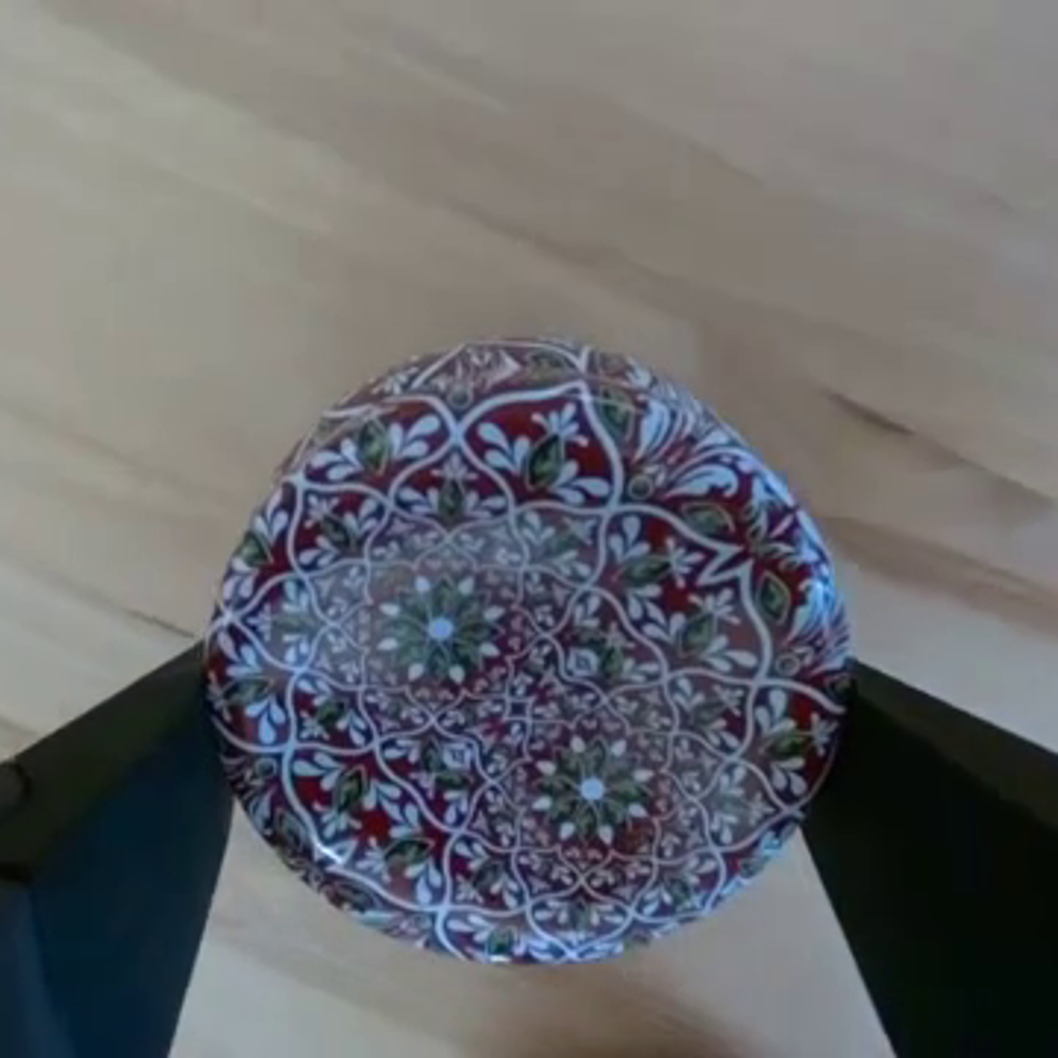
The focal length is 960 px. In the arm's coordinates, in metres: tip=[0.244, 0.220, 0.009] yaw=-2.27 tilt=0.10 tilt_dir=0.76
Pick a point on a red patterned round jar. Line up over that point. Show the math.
Red patterned round jar: pixel (530, 662)
Where the gripper would land: (523, 690)
Offset right in the image ~ 0.000 m
Offset up in the image ~ 0.013 m
Image right, in the arm's axes = (cos(yaw), sin(yaw)) = (cos(-2.27), sin(-2.27)) = (-0.644, -0.765)
Image up, in the arm's axes = (-sin(yaw), cos(yaw)) = (0.765, -0.644)
Move = offset right * image right + offset up * image up = 0.000 * (-0.644, -0.765) + 0.013 * (0.765, -0.644) = (0.010, -0.008) m
Target = tip + move = (0.244, 0.220) + (0.010, -0.008) = (0.254, 0.212) m
Distance to move = sqrt(0.010**2 + (-0.008)**2) = 0.013 m
Lined up already (within 0.02 m)? 0.013 < 0.02, so yes
